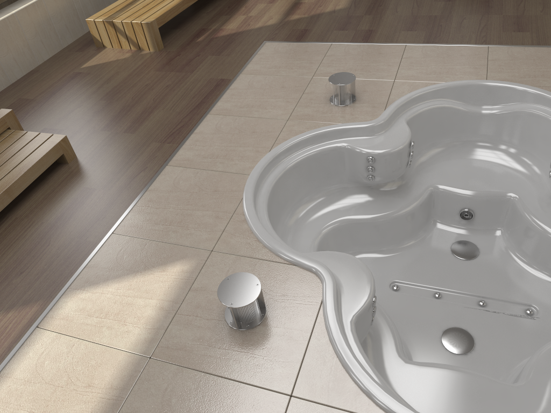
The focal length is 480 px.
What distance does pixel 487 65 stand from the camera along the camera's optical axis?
279 centimetres

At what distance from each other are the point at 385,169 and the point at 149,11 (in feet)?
7.61

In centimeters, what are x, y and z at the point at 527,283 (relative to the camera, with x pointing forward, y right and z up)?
(239, 126, -39)

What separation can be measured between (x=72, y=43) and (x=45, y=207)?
2.21 metres

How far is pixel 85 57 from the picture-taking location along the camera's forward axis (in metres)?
3.68

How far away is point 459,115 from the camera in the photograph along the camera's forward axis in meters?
2.71

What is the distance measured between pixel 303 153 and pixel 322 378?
1.27 m

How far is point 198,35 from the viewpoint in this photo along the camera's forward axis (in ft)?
12.2

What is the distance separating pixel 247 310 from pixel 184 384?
31cm

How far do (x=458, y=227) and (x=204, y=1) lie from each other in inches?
120

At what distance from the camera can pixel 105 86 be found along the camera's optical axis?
325cm

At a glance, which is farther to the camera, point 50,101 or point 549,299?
point 50,101

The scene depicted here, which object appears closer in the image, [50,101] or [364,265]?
[364,265]

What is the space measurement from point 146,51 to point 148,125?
112 cm

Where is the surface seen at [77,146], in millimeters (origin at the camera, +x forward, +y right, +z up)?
(2696, -1117, 339)

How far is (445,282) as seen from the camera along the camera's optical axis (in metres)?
2.46

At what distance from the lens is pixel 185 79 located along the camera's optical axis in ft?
10.4

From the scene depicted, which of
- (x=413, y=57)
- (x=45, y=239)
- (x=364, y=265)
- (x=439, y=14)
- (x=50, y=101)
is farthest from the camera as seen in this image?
(x=439, y=14)

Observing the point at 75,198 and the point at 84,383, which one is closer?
the point at 84,383

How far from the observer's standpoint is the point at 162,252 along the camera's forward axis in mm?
1971

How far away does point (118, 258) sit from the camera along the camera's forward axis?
1.98 metres

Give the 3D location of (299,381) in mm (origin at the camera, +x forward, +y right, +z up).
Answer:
(1470, 75, -540)

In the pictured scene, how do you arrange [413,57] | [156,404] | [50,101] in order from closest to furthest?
[156,404] → [413,57] → [50,101]
